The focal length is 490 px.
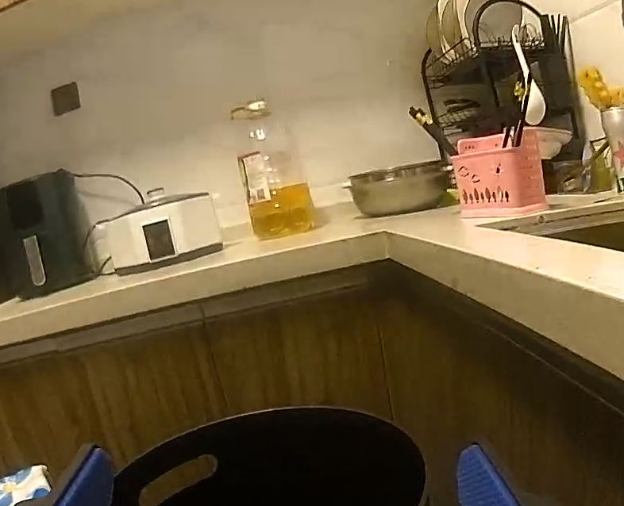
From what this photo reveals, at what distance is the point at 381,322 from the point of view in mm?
861

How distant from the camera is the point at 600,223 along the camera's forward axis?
70.4cm

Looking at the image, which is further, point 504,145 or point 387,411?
point 387,411

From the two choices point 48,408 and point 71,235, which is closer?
point 48,408

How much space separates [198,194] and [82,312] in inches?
16.67

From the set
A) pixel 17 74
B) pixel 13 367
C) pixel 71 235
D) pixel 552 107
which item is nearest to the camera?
pixel 13 367

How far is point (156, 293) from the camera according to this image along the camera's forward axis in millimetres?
806

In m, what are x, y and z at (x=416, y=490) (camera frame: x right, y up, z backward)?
(0.067, -0.146, -0.276)

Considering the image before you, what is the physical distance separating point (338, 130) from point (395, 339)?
0.731 metres

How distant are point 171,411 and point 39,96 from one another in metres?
1.065

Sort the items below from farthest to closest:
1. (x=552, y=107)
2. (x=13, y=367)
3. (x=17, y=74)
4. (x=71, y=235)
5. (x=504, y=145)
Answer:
(x=17, y=74)
(x=71, y=235)
(x=552, y=107)
(x=13, y=367)
(x=504, y=145)

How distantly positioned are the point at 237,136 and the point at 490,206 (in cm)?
65.2

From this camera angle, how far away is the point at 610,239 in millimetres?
701

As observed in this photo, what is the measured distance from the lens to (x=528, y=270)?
34.1cm

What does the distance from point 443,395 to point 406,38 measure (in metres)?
1.086

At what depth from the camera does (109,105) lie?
130.9 cm

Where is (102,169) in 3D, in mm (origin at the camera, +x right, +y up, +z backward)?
(-595, 256, -1317)

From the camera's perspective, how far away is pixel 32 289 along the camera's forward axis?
105.2 cm

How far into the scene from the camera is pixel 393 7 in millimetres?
1354

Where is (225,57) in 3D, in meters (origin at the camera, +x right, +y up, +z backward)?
(-0.238, 0.573, -1.332)

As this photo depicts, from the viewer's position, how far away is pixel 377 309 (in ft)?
2.817

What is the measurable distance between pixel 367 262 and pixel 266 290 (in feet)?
0.586

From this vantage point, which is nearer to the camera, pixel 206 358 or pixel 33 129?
pixel 206 358
